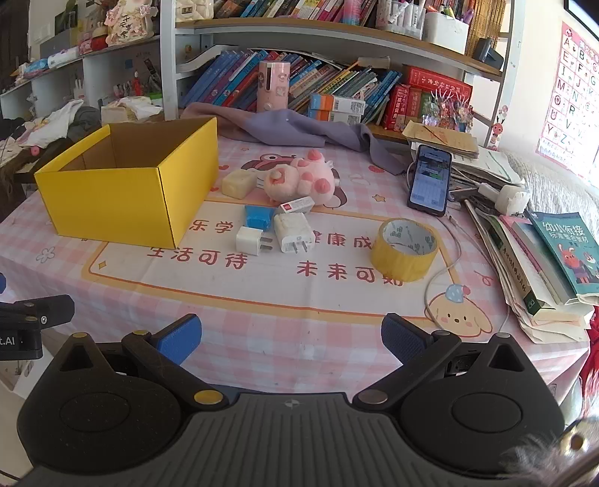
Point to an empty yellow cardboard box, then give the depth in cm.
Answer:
(124, 187), 27.9 cm

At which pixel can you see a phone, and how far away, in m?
(429, 180), 0.474 m

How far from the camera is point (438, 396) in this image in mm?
51

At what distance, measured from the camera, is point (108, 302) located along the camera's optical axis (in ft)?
0.905

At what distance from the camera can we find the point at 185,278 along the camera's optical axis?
308 millimetres

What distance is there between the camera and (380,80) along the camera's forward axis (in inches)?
26.09

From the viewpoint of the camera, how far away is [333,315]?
28.7cm

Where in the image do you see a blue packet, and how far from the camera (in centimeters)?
(259, 217), 37.8 centimeters

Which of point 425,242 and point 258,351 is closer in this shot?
point 258,351

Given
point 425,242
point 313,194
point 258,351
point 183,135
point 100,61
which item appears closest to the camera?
point 258,351

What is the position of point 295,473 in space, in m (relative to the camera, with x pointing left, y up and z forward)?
(-0.001, -0.037, 0.035)

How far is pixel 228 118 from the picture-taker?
0.618m

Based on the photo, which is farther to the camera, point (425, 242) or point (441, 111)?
point (441, 111)

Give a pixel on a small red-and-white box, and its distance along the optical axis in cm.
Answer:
[298, 205], 38.8 cm

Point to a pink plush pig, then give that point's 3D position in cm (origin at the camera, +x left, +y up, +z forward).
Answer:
(303, 180), at (-2.0, 9.9, 39.1)

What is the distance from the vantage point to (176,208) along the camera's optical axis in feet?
1.078

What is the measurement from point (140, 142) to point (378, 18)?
64.4 cm

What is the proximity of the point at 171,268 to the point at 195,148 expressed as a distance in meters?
0.170

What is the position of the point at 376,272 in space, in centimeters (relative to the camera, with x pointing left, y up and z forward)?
(-10.9, -2.9, 34.0)

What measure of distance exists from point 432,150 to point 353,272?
14.04 inches

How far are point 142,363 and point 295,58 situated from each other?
79.6 cm

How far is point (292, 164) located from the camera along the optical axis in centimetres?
41.1

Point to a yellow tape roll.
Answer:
(406, 249)
